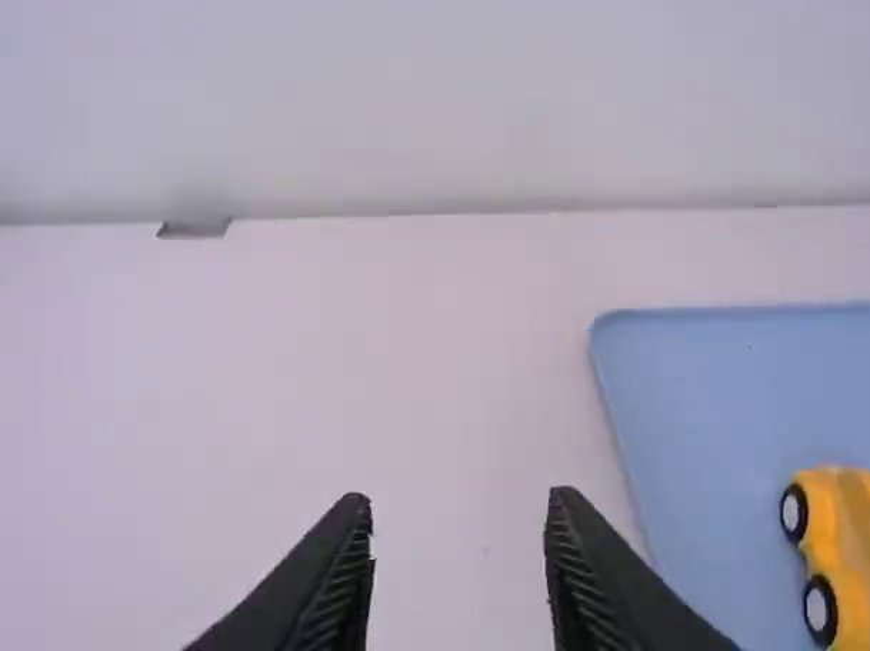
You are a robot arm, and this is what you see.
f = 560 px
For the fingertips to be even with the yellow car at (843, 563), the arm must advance 0.105 m.
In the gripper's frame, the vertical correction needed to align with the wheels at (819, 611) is 0.158 m down.
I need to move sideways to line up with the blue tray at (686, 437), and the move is 0.139 m right.
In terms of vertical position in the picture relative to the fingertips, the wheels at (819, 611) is further down.
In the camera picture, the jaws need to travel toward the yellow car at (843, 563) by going down.
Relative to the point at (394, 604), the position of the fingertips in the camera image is higher.
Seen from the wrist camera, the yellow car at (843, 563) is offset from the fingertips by 0.171 m right.
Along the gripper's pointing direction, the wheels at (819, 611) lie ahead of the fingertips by 0.098 m.
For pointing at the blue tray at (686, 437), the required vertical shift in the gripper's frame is down.
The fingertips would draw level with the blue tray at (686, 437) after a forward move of 0.209 m.
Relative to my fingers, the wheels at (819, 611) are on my right.
